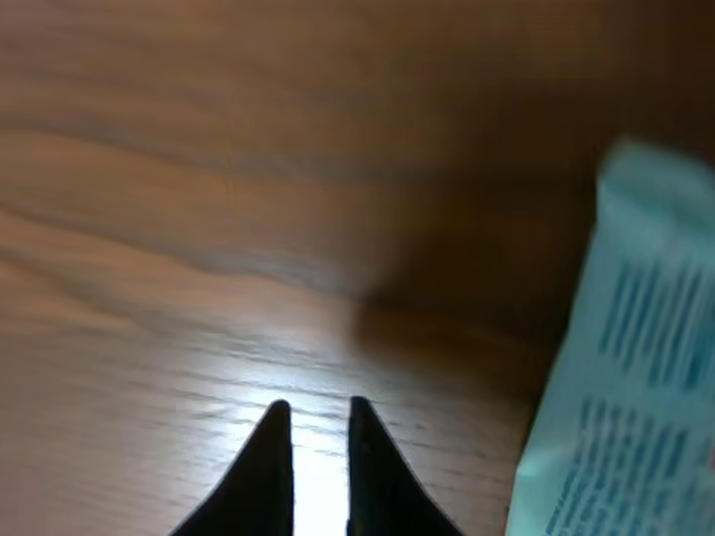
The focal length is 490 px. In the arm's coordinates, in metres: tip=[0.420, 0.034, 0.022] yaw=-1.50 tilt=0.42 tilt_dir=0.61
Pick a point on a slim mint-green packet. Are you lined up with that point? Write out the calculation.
Slim mint-green packet: pixel (657, 459)
Spot straight below the gripper: (339, 395)
Error right in the picture ≈ 0.072 m
Error up in the picture ≈ -0.008 m
Picture right, in the arm's axes = (cos(yaw), sin(yaw)) = (cos(-1.50), sin(-1.50)) = (0.071, -0.997)
Picture up, in the arm's axes = (-sin(yaw), cos(yaw)) = (0.997, 0.071)
Move = error right × picture right + error up × picture up = 0.072 × (0.071, -0.997) + (-0.008) × (0.997, 0.071) = (-0.003, -0.072) m
Goal = tip + move = (0.420, 0.034) + (-0.003, -0.072) = (0.417, -0.038) m
Length of the move = √((-0.003)² + (-0.072)²) = 0.072 m
Lined up (within 0.02 m)? 0.072 ≥ 0.02, so no
